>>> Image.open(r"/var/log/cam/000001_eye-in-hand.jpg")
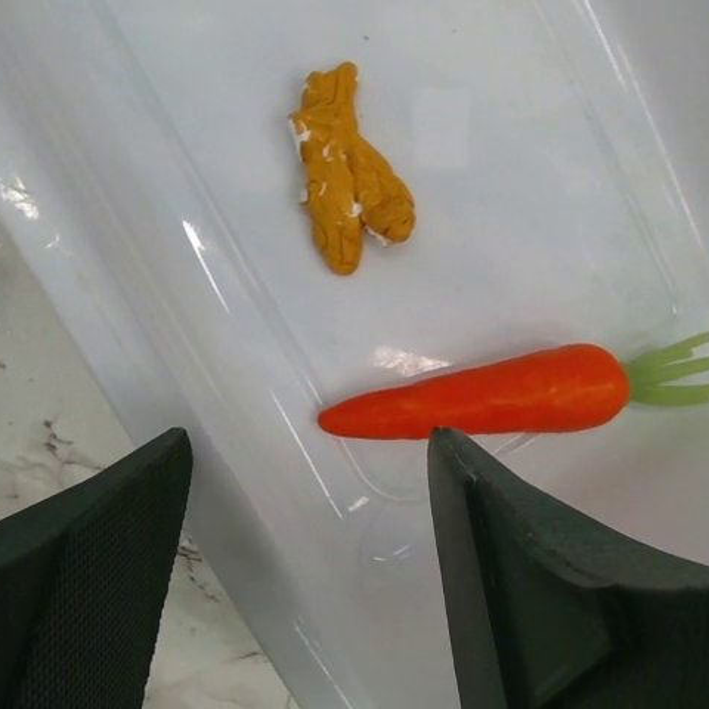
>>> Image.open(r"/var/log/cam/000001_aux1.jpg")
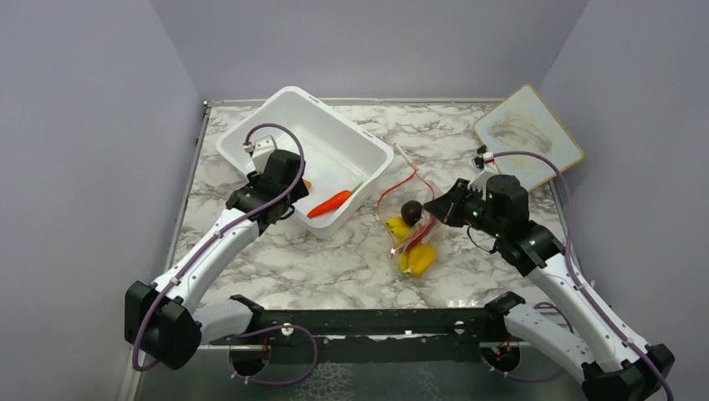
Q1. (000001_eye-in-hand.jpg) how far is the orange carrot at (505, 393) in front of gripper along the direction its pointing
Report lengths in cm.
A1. The orange carrot at (505, 393) lies ahead of the gripper tips, along the gripper axis, by 9.3 centimeters.

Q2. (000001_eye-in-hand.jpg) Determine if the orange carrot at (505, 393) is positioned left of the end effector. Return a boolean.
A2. False

